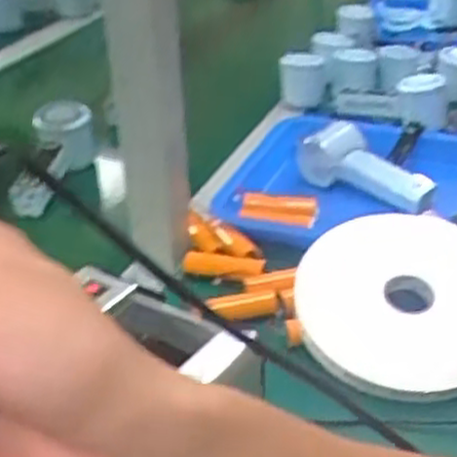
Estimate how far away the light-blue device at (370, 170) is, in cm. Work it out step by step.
Opposite edges: (297, 145), (436, 186)
Real size ≈ 15.4 cm
Apparent size = √((436 - 297)² + (186 - 145)²) = 145 px
Focal length ≈ 780 px
Distance = focal length · real size / apparent size = 780 · 15.4 / 145 = 82.8 cm
